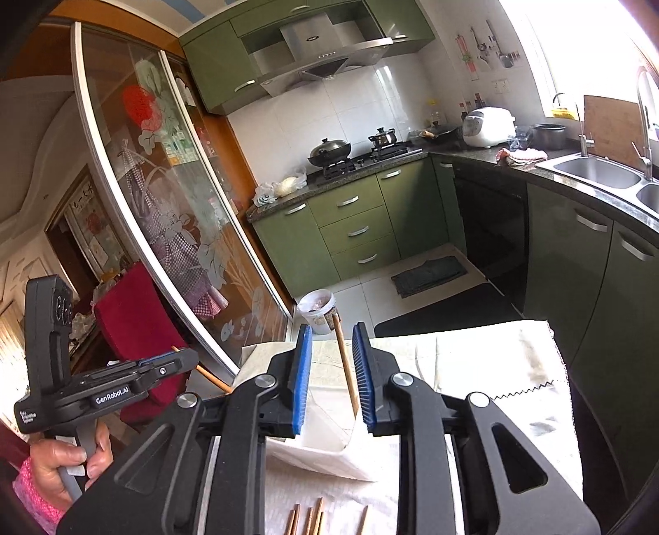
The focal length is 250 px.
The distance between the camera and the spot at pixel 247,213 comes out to 1.6 metres.
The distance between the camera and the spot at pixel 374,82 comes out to 1.6 metres.
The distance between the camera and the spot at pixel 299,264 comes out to 1.8 metres.
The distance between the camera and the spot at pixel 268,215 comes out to 1.6 metres.
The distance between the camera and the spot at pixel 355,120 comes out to 1.8 metres.
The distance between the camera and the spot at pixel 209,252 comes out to 1.1 metres.
